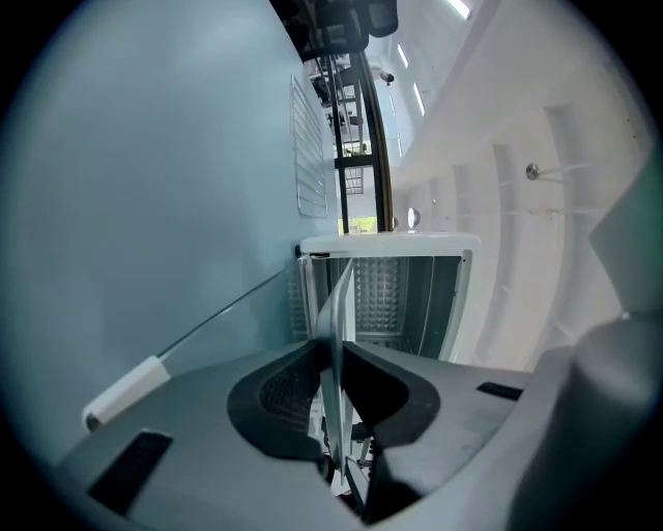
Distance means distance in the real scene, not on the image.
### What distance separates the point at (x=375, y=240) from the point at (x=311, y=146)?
Around 312 millimeters.

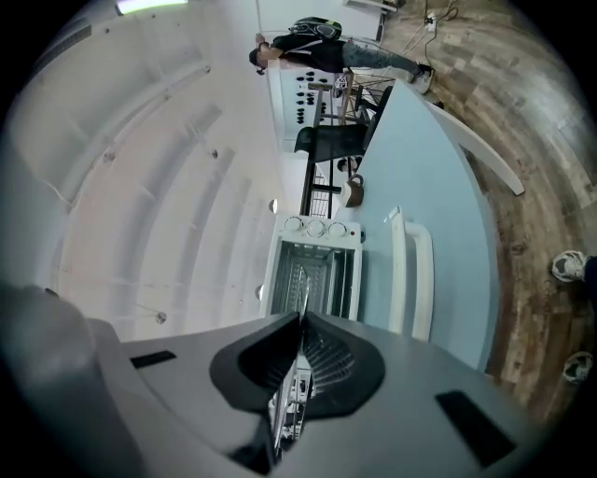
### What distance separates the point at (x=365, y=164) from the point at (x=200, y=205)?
Around 4065 millimeters.

